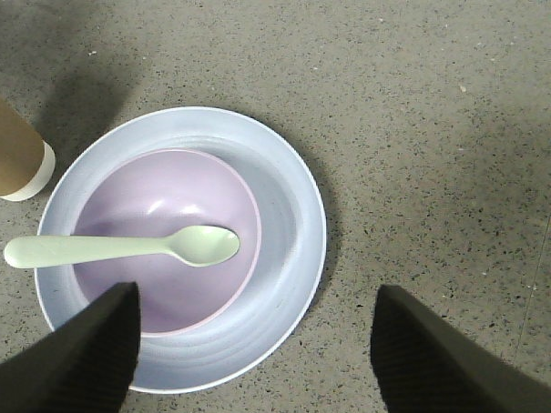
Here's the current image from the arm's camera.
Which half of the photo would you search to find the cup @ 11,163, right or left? left
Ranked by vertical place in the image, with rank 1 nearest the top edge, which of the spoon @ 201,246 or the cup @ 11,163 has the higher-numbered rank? the spoon
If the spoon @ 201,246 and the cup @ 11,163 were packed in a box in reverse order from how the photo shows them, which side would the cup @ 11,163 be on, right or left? right
